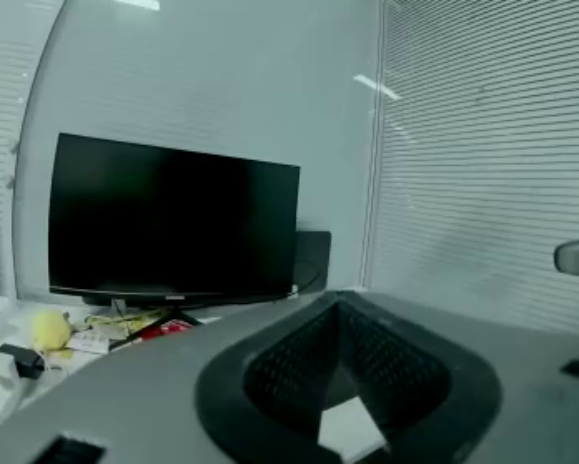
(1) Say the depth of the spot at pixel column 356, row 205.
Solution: In this image, the depth of the spot at pixel column 356, row 205 is roughly 1.064 metres.
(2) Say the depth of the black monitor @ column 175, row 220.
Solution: In this image, the depth of the black monitor @ column 175, row 220 is roughly 0.594 metres.
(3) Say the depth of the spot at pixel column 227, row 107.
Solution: In this image, the depth of the spot at pixel column 227, row 107 is roughly 0.748 metres.
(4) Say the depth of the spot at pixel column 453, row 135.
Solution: In this image, the depth of the spot at pixel column 453, row 135 is roughly 0.716 metres.
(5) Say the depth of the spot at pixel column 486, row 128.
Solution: In this image, the depth of the spot at pixel column 486, row 128 is roughly 0.608 metres.
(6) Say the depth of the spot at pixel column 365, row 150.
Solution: In this image, the depth of the spot at pixel column 365, row 150 is roughly 1.032 metres.
